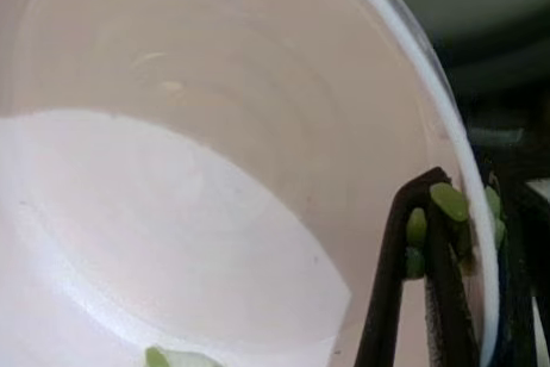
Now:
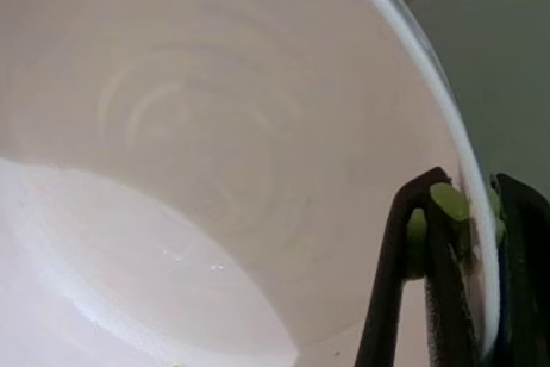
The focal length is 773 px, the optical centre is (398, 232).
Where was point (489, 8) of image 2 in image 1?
out of view
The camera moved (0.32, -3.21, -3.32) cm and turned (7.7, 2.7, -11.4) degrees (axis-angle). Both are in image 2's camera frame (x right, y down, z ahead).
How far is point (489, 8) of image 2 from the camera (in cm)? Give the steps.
Match in image 1: out of view, so can't triangulate
Depth by eye ≈ 19.5 cm
